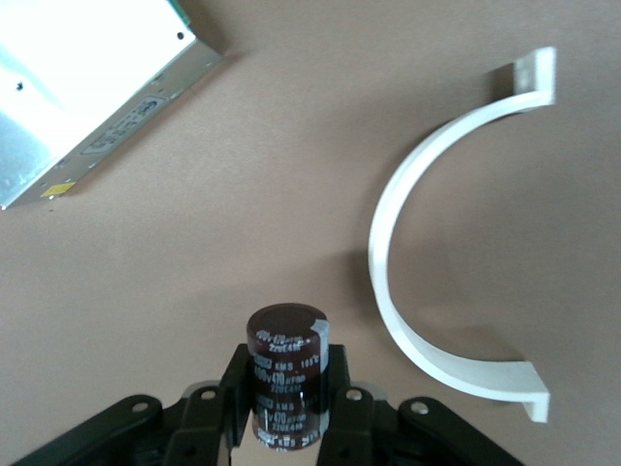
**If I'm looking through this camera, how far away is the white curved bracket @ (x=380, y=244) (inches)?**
Approximately 7.5 inches.

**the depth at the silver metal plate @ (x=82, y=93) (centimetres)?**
Approximately 16.8 centimetres.

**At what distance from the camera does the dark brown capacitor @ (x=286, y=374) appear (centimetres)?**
Approximately 12.6 centimetres.

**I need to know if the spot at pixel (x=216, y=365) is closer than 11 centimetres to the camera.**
No.

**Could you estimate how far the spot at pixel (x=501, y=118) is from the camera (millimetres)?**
Approximately 194 millimetres.

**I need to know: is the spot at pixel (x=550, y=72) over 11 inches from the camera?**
No.

